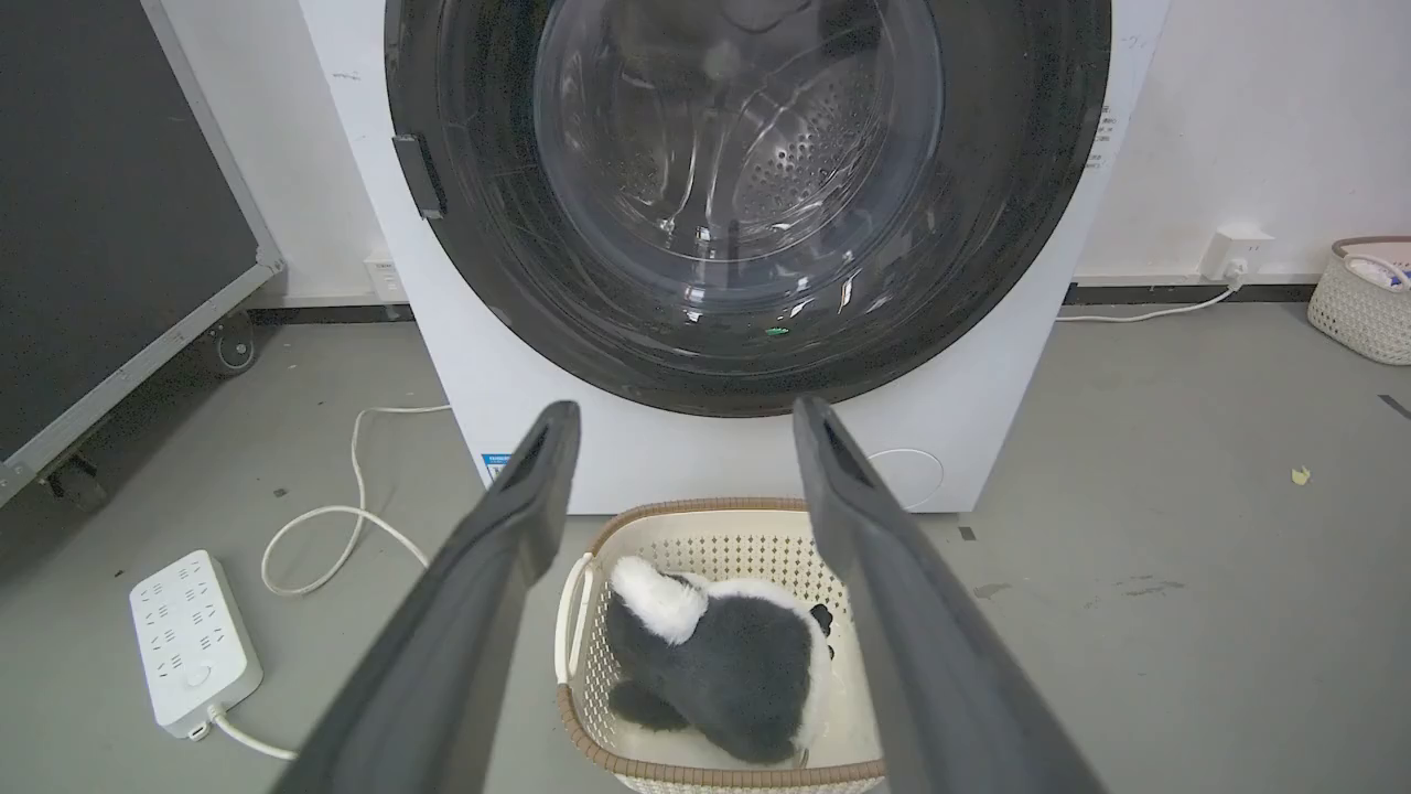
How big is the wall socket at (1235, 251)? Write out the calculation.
True span ≈ 11.5 cm
Edges: (1221, 281), (1250, 224)
Span in pixels = √((1250 − 1221)² + (281 − 224)²) = 64 px
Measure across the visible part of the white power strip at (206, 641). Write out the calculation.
True span ≈ 11.2 cm
Edges: (143, 666), (243, 627)
Span in pixels = √((243 − 143)² + (666 − 627)²) = 107 px
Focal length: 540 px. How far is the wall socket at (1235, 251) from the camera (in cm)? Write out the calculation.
Distance = focal length × true span / span in pixels = 540 × 11.5 / 64 = 97.0 cm
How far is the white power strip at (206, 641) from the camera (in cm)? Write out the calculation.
Distance = focal length × true span / span in pixels = 540 × 11.2 / 107 = 56.5 cm
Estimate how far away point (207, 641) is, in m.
0.586
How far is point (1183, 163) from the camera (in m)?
0.902
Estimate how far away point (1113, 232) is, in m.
0.984
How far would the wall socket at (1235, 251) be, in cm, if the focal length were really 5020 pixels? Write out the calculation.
Distance = focal length × true span / span in pixels = 5020 × 11.5 / 64 = 902.0 cm
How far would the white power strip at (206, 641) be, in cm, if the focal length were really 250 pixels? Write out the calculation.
Distance = focal length × true span / span in pixels = 250 × 11.2 / 107 = 26.2 cm
